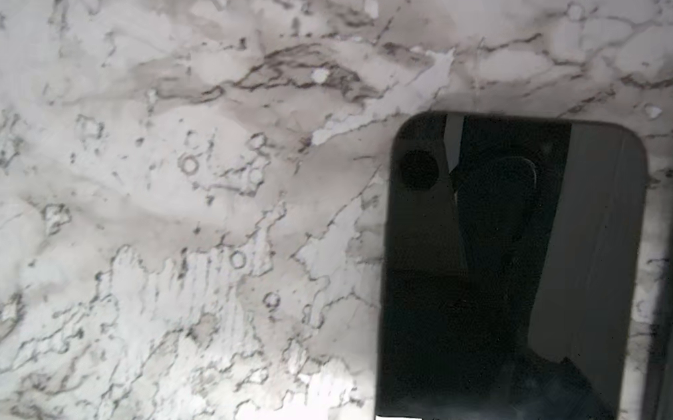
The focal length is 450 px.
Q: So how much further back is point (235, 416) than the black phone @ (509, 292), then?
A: 1 inch.
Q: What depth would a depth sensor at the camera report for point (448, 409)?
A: 5 inches.
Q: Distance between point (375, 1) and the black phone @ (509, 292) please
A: 3 inches.
